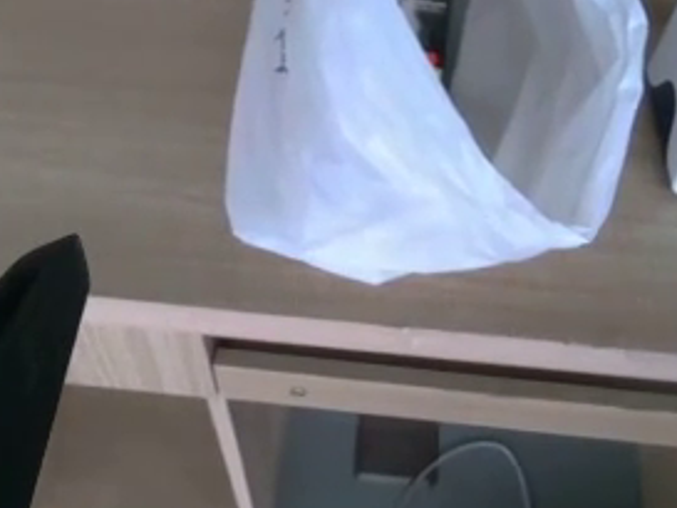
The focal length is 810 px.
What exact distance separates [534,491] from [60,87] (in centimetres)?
81.4

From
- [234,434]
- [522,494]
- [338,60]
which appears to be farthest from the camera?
[522,494]

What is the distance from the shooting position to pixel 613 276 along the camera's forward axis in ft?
1.485

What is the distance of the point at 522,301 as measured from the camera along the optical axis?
0.440 metres

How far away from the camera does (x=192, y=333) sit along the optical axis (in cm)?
44.3

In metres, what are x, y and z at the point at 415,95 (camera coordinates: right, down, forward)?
(0.030, -0.064, 0.339)

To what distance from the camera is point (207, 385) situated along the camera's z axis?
54.1 cm

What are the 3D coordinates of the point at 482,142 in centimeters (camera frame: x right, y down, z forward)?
(8.4, -6.5, 49.9)

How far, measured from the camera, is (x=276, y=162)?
397mm

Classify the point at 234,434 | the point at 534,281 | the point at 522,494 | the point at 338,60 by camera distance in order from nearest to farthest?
1. the point at 338,60
2. the point at 534,281
3. the point at 234,434
4. the point at 522,494

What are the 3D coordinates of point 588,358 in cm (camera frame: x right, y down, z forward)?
(12.8, 5.5, 43.0)

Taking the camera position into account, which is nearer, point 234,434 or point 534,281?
point 534,281

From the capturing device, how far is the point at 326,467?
1089mm

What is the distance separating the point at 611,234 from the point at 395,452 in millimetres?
685

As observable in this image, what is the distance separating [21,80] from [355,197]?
10.90 inches

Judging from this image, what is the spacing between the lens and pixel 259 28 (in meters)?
0.461

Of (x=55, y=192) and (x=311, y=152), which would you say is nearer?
(x=311, y=152)

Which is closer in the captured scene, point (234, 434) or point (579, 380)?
point (579, 380)

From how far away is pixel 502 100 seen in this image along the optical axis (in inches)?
20.27

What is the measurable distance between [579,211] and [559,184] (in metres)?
0.024

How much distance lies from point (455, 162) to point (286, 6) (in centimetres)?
13.9

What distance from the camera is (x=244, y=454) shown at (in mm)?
705

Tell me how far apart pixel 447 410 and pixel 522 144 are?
0.598ft
